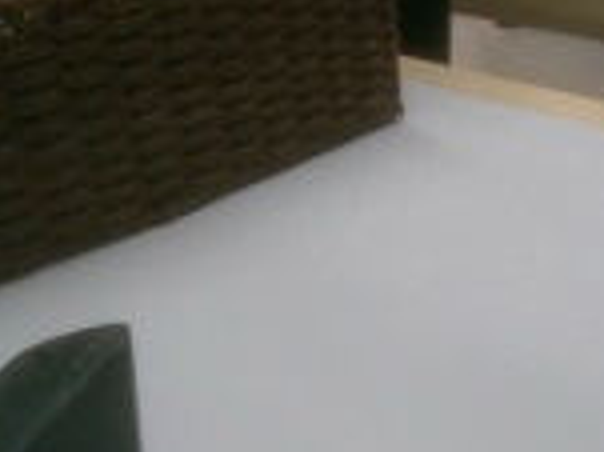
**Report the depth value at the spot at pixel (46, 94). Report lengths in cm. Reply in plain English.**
About 39.8 centimeters from the camera.

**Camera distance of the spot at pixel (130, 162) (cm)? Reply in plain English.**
Depth: 43.1 centimeters.

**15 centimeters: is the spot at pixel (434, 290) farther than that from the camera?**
yes

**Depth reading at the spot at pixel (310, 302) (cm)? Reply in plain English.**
It's roughly 37.3 centimeters from the lens.

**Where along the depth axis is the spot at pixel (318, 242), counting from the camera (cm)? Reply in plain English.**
Close to 41.8 centimeters.

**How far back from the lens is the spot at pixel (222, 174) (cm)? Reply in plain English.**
I'd say 46.7 centimeters.

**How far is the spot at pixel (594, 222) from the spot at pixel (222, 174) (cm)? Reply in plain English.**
About 19.2 centimeters apart.

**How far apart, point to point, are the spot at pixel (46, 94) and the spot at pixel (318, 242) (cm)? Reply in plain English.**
It comes to 13.6 centimeters.

